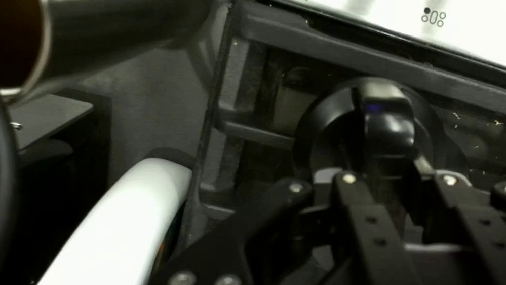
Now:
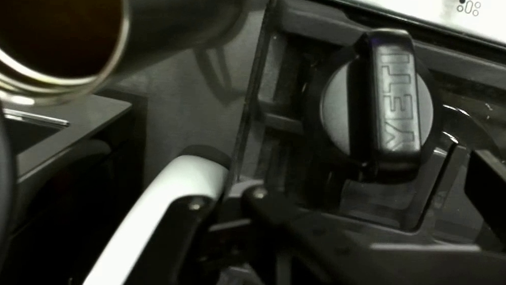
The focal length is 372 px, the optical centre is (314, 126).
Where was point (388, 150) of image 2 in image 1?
moved
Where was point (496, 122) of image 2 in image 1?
[465, 130]
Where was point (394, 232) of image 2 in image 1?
hidden
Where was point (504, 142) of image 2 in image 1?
[472, 151]
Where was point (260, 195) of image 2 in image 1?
on the gripper
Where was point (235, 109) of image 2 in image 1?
[203, 111]
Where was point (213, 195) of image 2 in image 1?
[175, 201]
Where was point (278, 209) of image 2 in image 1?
on the gripper
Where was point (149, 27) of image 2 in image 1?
[80, 36]
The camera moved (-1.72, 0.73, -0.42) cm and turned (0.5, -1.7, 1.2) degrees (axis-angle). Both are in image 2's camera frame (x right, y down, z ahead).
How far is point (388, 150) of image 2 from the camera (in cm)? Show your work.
In image 1: it moved, so can't triangulate
Depth by eye ≈ 15.7 cm
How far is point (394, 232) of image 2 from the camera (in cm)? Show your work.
In image 1: hidden, so can't triangulate
Depth by eye ≈ 25.6 cm
